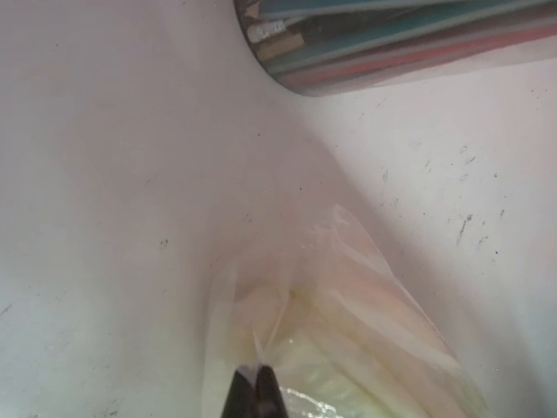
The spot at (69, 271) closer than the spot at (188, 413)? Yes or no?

Yes

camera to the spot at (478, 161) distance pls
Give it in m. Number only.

0.273

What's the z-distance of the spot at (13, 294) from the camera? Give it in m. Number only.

0.120

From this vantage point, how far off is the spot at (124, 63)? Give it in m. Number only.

0.130

